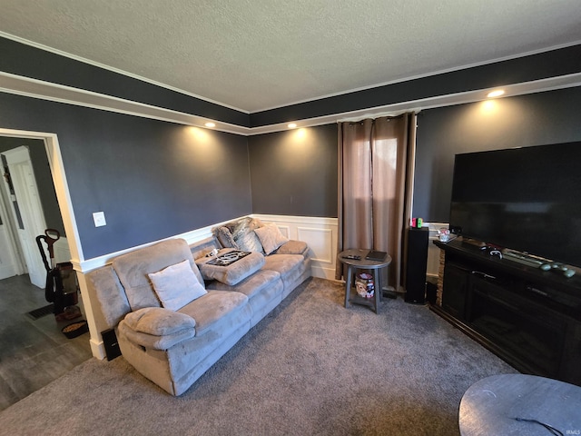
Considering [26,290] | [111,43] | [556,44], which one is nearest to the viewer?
[111,43]

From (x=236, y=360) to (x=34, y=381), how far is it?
167 centimetres

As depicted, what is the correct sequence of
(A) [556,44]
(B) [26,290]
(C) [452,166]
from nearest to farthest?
(A) [556,44] < (C) [452,166] < (B) [26,290]

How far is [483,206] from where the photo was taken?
7.31ft

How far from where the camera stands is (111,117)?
219cm

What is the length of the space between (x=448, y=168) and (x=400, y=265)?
1310 millimetres

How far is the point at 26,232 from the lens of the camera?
11.9 ft

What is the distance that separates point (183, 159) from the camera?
2883mm

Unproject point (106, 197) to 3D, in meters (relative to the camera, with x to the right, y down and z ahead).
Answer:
(-1.74, -0.19, 2.17)

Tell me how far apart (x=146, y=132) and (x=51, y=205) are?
197 centimetres

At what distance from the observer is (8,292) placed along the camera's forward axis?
11.1ft

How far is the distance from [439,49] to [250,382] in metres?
3.14

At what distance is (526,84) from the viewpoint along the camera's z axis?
208 cm

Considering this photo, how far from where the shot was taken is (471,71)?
2238mm

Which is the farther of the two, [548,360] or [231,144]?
[231,144]

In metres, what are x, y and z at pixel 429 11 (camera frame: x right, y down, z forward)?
(0.88, -1.31, 1.46)

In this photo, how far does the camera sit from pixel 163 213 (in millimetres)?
2688

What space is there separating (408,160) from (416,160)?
0.47ft

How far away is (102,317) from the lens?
2.15 meters

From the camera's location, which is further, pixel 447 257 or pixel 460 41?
pixel 447 257

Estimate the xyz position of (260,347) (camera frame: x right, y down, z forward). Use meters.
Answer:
(-0.29, 1.24, 2.21)

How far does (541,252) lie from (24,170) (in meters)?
6.05

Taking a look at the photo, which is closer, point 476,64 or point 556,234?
point 556,234
